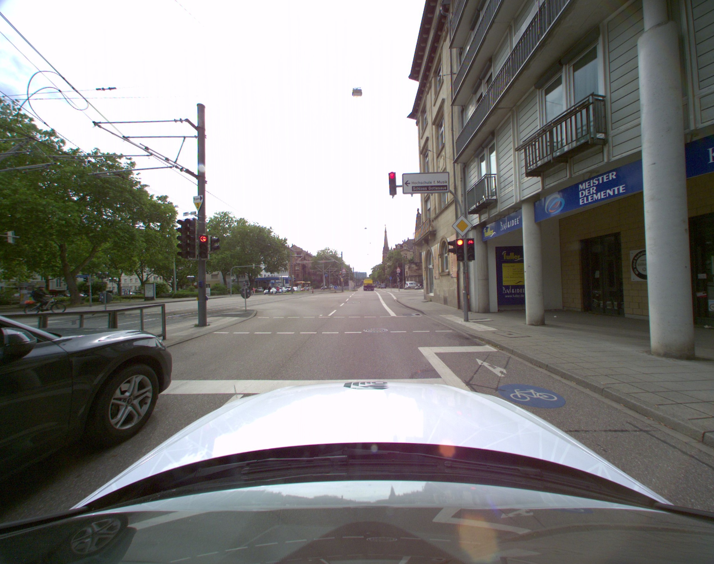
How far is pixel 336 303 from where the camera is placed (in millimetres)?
21264

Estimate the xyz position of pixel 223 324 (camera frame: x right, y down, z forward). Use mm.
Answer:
(-5091, 1603, 9818)

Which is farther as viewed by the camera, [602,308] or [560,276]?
[560,276]

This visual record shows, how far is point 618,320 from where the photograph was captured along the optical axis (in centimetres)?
851

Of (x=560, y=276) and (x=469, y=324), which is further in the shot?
(x=560, y=276)

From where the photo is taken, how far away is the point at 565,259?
39.0 ft

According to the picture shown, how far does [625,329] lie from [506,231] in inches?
176

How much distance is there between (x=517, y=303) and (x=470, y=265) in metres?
2.67

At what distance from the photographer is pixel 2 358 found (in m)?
1.76

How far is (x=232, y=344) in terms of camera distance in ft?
21.7

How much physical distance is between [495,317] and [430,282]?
423 inches

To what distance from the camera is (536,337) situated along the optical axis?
6418 mm

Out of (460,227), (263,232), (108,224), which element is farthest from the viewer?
(263,232)

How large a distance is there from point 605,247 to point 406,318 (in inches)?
382

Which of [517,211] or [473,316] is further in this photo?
[473,316]

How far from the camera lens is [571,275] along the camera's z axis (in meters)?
11.6

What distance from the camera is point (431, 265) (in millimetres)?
19971

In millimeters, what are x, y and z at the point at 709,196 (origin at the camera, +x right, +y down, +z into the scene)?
(8929, -2140, 6870)

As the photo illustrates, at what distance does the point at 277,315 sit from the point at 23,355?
11478 mm

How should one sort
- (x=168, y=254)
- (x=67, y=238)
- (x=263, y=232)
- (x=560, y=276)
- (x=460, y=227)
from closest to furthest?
(x=460, y=227), (x=560, y=276), (x=67, y=238), (x=168, y=254), (x=263, y=232)

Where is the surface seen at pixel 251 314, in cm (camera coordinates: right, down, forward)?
(-538, 162, 1301)

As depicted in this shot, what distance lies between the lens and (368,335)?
763cm

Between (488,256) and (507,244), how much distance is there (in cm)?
98
